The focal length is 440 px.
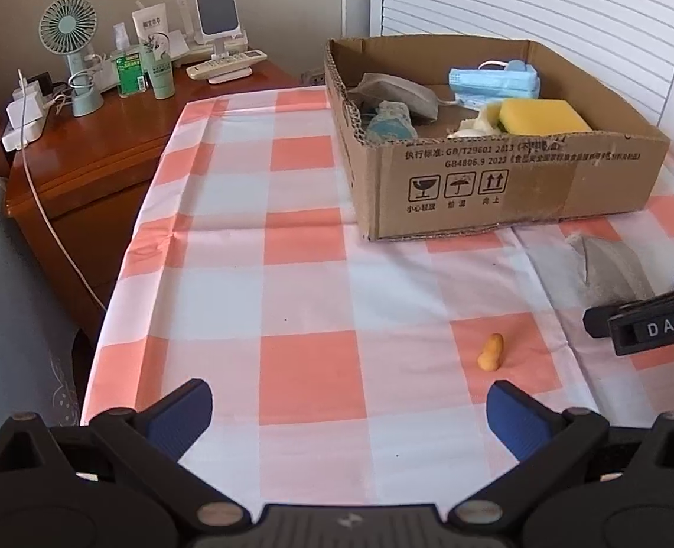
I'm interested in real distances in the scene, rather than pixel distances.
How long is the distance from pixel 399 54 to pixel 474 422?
38.8 centimetres

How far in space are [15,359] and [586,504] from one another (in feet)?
1.800

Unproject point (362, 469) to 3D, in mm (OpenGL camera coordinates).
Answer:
(12, -93, -196)

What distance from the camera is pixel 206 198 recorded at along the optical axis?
0.340 m

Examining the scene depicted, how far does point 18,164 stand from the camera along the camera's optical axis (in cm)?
53.1

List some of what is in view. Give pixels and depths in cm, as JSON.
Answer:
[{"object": "small fan", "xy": [68, 31], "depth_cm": 53.7}, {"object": "wooden nightstand", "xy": [119, 143], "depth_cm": 53.7}, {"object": "box", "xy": [502, 179], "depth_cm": 27.2}]

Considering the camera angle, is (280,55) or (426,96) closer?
(426,96)

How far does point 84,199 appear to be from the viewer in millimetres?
526

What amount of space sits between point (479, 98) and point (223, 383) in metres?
0.341

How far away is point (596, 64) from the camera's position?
20.03 inches

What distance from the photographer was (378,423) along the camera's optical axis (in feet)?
0.697

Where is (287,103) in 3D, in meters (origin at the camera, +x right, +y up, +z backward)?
(-0.055, 0.186, -0.457)

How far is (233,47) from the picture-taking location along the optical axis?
28.42 inches

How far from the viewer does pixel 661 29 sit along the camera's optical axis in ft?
1.275

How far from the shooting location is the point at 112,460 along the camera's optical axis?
0.075 metres

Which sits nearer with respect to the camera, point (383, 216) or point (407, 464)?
point (407, 464)

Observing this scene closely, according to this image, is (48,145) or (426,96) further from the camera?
(48,145)

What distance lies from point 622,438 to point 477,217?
0.766 ft
